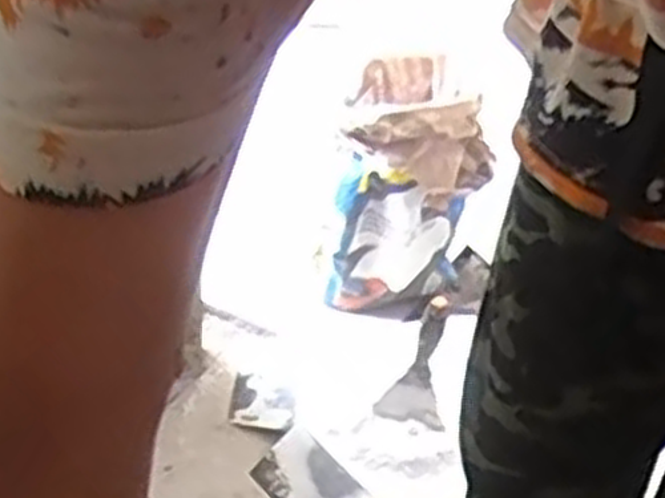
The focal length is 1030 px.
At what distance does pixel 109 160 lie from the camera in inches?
9.87

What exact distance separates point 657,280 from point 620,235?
4.8 cm

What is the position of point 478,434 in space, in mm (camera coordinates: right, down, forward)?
(112, 145, 803)

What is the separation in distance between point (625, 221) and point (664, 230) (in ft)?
0.086

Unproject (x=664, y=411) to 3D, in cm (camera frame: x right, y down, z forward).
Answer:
(23.4, 11.6, 74.9)

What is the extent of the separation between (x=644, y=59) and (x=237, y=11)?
15.42 inches

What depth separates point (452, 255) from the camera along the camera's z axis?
2069 mm

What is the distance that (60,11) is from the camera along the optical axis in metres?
0.245

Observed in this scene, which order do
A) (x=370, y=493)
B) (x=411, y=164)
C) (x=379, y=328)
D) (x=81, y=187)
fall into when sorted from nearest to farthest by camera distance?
1. (x=81, y=187)
2. (x=370, y=493)
3. (x=411, y=164)
4. (x=379, y=328)

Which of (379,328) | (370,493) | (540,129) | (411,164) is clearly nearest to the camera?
(540,129)

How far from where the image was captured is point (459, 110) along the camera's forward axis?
1.650m

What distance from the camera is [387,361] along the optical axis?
2.042 meters

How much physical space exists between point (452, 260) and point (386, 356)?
230 millimetres

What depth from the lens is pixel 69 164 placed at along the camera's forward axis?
25.1cm

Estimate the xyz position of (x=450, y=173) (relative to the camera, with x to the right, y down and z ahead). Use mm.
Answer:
(184, -119, 1679)

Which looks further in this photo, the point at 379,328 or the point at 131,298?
the point at 379,328

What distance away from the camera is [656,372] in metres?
0.724

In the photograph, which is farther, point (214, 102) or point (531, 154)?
point (531, 154)

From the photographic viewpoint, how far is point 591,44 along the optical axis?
0.613 meters

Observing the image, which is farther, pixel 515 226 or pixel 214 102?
pixel 515 226

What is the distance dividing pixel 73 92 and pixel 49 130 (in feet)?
0.037

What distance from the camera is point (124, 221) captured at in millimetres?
259

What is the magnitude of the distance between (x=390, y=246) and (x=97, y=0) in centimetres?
155.2
